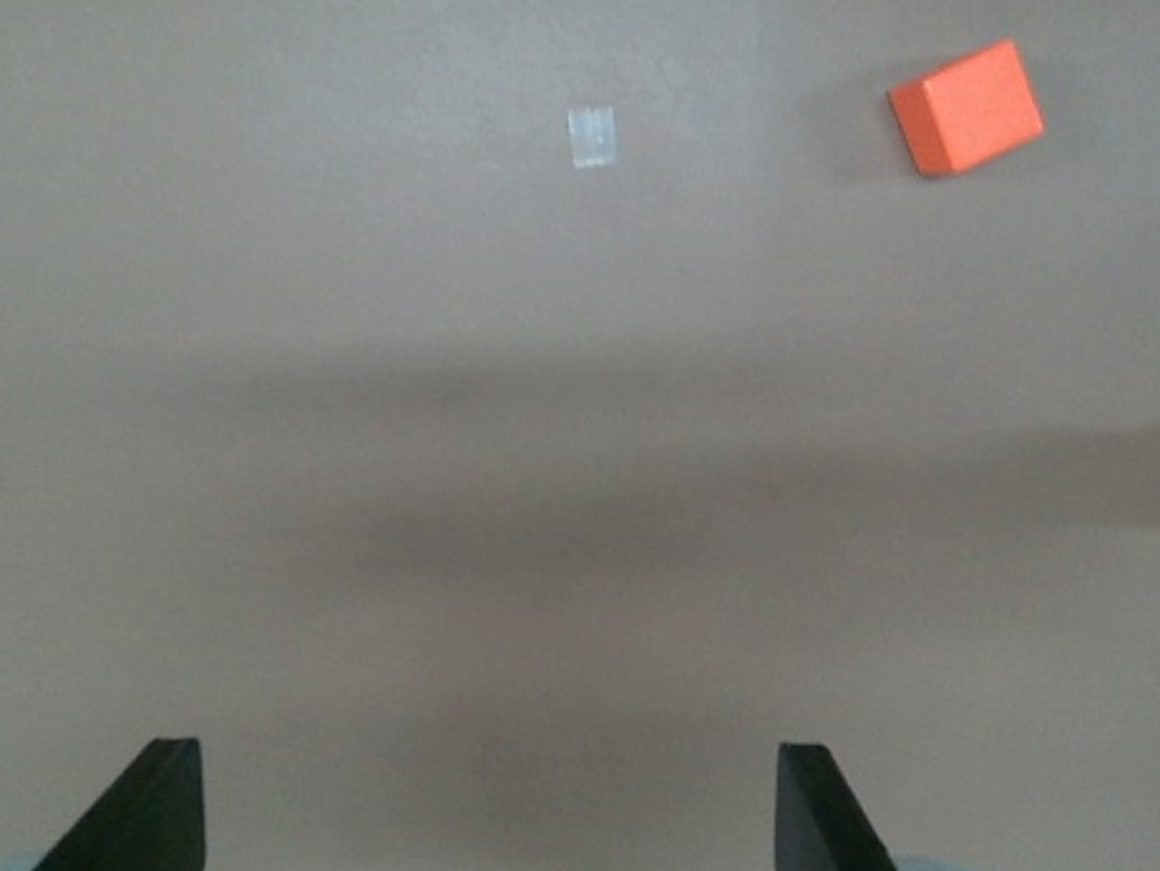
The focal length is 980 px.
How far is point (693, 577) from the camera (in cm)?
58.1
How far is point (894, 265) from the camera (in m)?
0.543
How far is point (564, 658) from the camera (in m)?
0.590
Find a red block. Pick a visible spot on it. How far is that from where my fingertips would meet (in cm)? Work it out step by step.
Where the fingertips would meet: at (492, 764), depth: about 16.4 cm
Red block: at (967, 109), depth: about 48.6 cm
Forward = object depth - fingertip depth = 48.6 - 16.4 = 32.2 cm
Right of the fingertips: about 21.7 cm
Down from the fingertips: about -20.6 cm
Total distance = sqrt(forward^2 + right^2 + down^2) = sqrt(32.2^2 + 21.7^2 + (-20.6)^2) = 44.0 cm
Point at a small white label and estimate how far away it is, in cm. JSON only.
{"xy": [592, 134], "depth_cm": 52.2}
